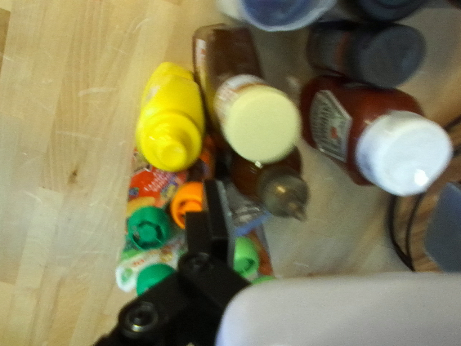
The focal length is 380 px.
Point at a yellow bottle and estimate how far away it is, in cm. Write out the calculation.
Pixel: (169, 119)
Opposite edges: (141, 111), (204, 123)
Size in the image = sqrt((204 - 141)^2 + (123 - 111)^2) = 64 px
Physical size: about 4.5 cm
Distance = focal length * physical size / size in the image = 380 * 4.5 / 64 = 26.7 cm
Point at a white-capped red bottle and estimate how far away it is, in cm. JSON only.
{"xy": [403, 151], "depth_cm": 24.5}
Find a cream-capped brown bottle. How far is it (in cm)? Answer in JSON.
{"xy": [258, 122], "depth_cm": 18.0}
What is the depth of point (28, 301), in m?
0.473
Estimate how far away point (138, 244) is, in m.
0.268
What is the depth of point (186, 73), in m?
0.342
